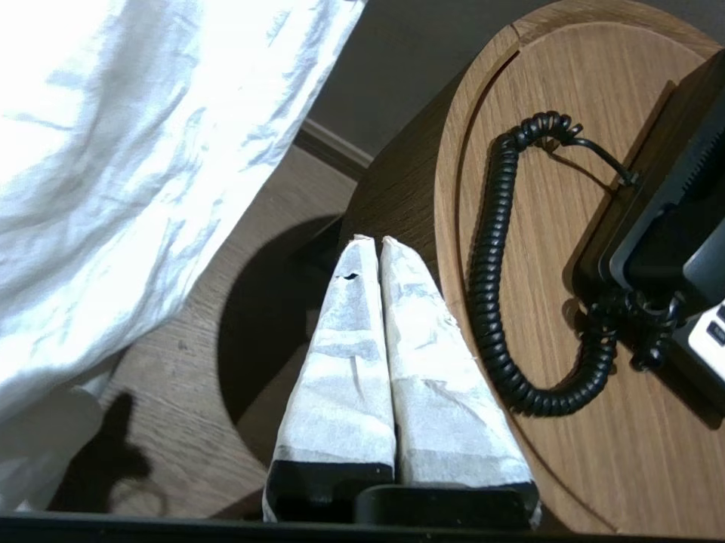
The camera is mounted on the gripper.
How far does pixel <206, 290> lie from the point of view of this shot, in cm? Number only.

83.4

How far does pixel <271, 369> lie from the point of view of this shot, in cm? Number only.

86.1

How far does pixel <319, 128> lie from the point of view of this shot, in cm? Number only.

99.7

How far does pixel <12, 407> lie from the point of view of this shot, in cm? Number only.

17.3

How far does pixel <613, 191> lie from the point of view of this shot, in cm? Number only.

34.7

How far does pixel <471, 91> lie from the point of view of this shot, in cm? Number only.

30.3

